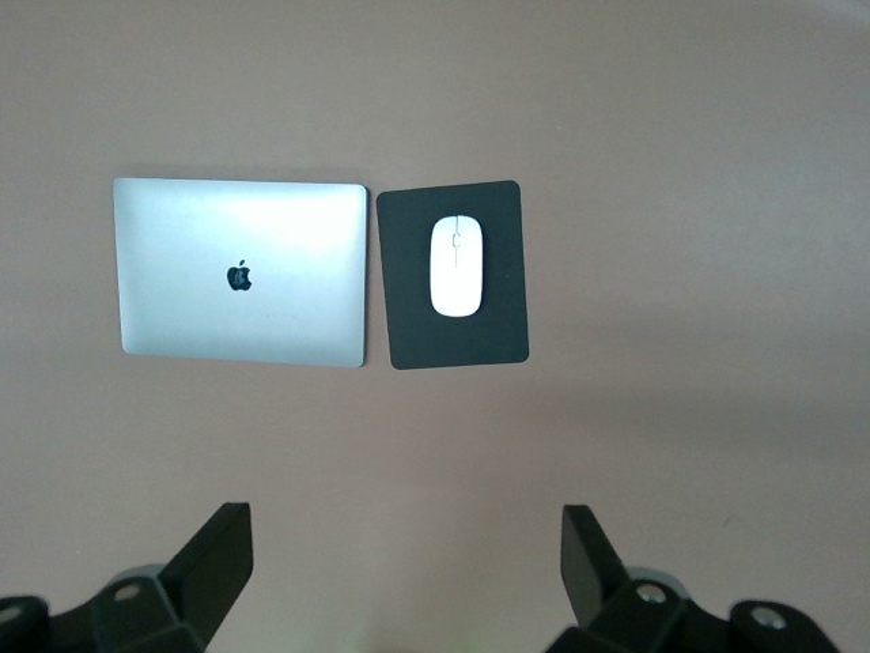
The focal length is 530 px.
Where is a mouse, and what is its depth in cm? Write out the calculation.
Location: (456, 267)
Opposite edges: (456, 216), (456, 316)
Size in pixels = 316 - 216 = 100 px
Actual size: about 11.2 cm
Depth = focal length * actual size / size in pixels = 530 * 11.2 / 100 = 59.4 cm
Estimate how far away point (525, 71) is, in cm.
57.5
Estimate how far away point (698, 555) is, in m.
0.647
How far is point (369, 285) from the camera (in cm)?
62.2
